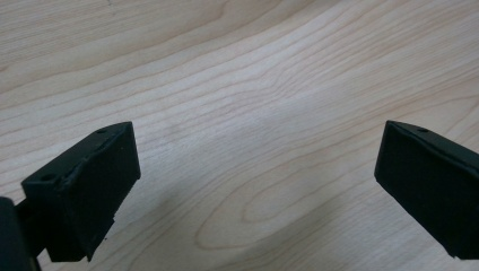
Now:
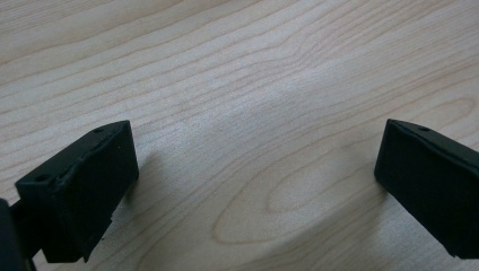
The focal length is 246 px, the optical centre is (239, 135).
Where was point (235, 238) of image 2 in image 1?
[215, 244]
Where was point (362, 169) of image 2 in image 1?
[325, 187]
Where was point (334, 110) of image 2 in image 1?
[304, 135]
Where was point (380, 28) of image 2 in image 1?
[345, 65]
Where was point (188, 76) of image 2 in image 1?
[179, 102]
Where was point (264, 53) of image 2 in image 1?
[246, 84]
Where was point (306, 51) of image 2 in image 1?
[282, 83]
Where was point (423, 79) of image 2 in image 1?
[379, 110]
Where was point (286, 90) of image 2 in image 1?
[263, 117]
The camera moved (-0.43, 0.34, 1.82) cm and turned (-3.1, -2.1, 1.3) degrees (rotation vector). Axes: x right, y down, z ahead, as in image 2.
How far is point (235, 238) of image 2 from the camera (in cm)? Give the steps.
Match in image 1: (215, 244)
Lens distortion: small
Without the rotation = (215, 244) rotated by (3.1, 2.1, -1.3) degrees = (227, 229)
Shift in y = 229 - 238 = -9 px, too small to triangulate
Depth: about 9.2 cm
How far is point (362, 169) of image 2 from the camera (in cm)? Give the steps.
Match in image 1: (325, 187)
Lens distortion: small
Without the rotation = (325, 187) rotated by (3.1, 2.1, -1.3) degrees = (335, 172)
Shift in x = 335 - 362 = -27 px
Pixels from centre = 335 - 239 = 96 px
Depth = (focal length * move right - pixels from centre * move ahead) / shift = (246 * (-0.43) - 96 * 1.82) / (-27) = (-105.78 - 174.72) / (-27) = -280.5 / (-27) = 10.4 cm
